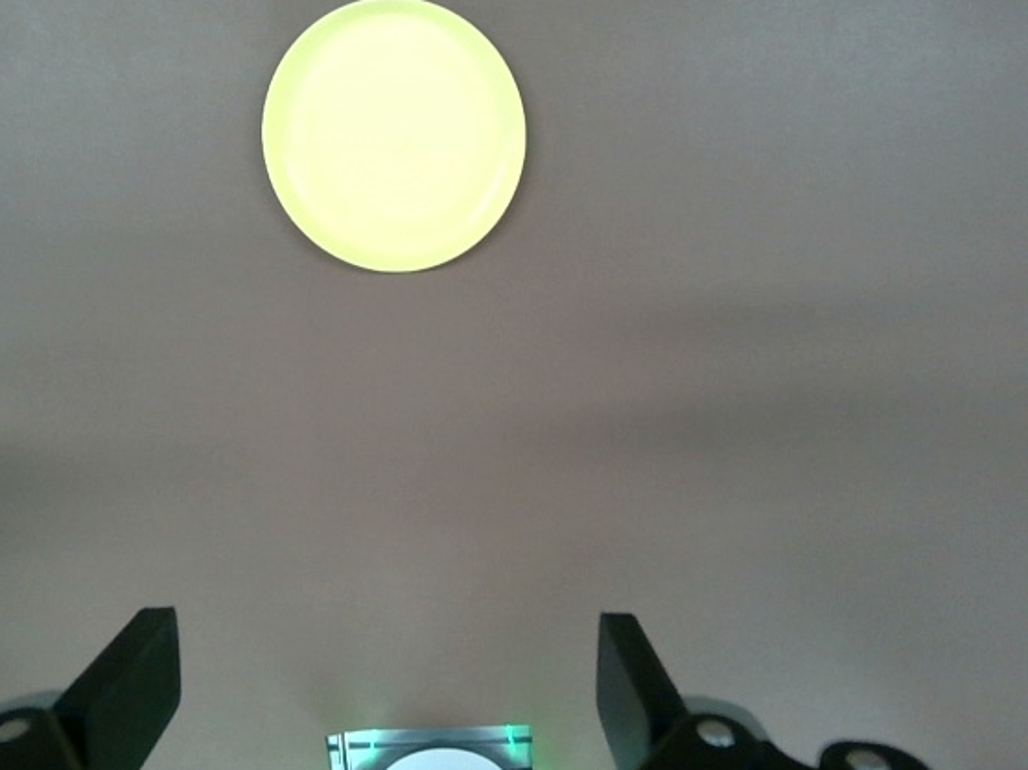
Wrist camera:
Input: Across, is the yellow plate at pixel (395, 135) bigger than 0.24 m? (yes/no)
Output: No.
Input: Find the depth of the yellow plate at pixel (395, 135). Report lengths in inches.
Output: About 20.1 in.
